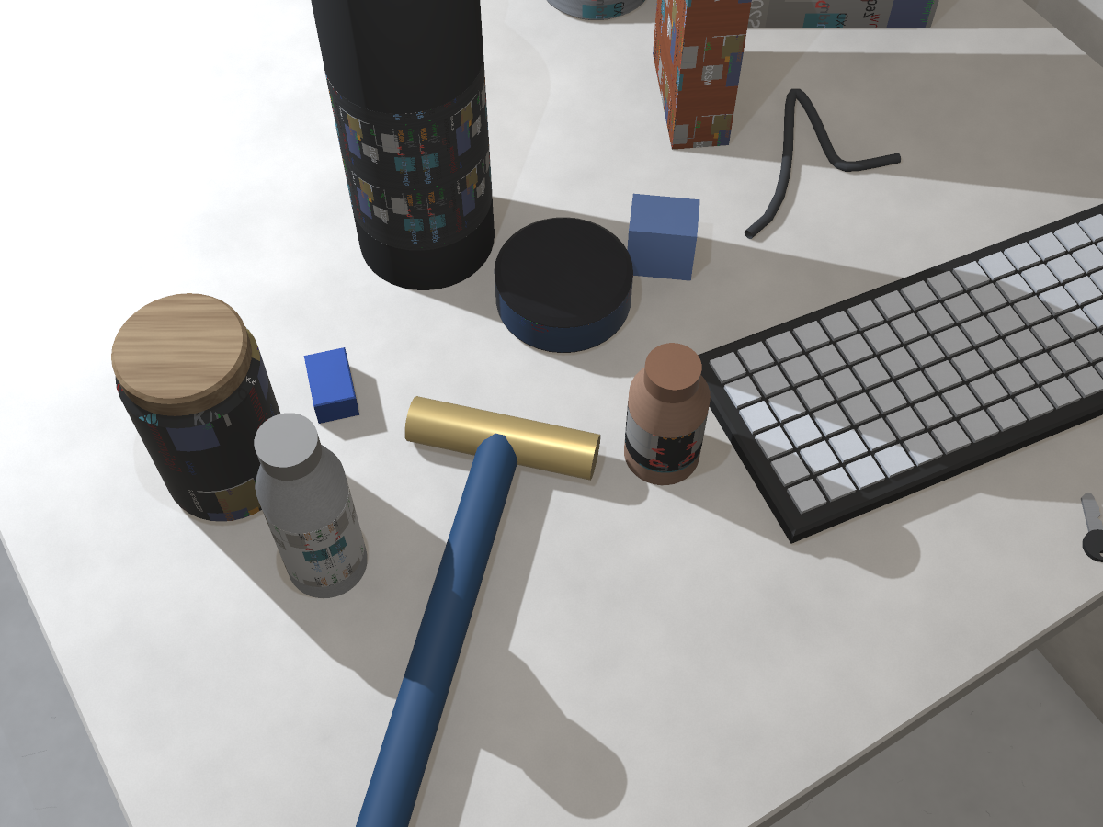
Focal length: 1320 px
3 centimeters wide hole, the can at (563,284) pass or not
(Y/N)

N

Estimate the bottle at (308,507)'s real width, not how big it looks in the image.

around 4.3 centimeters

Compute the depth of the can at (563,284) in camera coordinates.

around 79.3 centimeters

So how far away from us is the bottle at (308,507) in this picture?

around 64.0 centimeters

